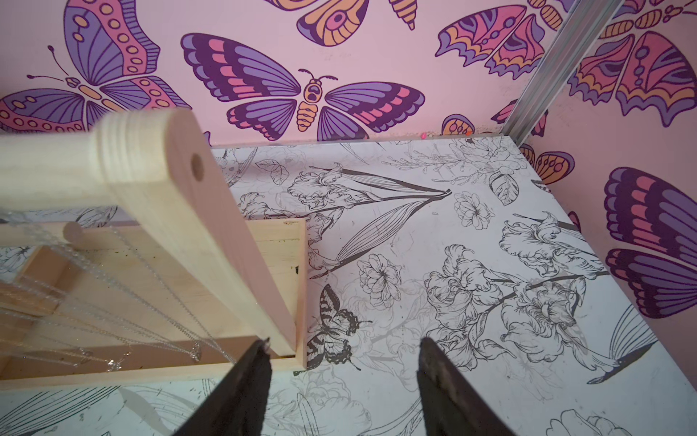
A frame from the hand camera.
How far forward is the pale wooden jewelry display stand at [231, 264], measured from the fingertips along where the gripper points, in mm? 7 mm
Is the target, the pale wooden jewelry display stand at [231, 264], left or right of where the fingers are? left
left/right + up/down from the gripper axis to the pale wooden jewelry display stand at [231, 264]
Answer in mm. left by 40 mm, up by 35 mm
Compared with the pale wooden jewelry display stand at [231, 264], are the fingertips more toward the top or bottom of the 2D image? bottom
